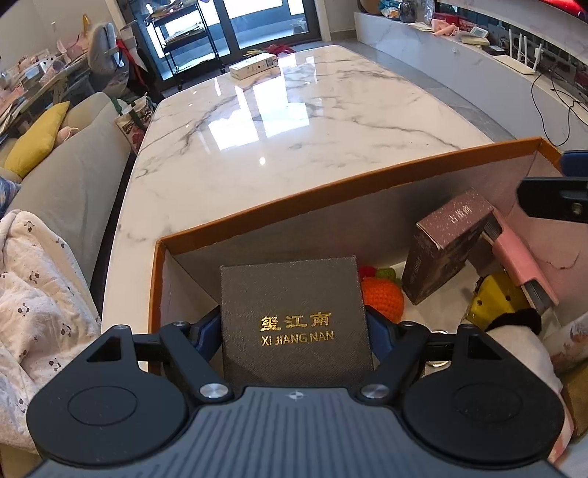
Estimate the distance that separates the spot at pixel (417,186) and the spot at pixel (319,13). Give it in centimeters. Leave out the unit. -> 268
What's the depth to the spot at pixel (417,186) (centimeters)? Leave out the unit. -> 16
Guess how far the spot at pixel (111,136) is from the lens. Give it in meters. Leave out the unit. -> 0.95
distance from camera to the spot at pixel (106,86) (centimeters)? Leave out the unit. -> 121
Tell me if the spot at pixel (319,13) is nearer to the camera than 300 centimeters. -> yes
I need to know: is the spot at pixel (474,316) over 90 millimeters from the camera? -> yes
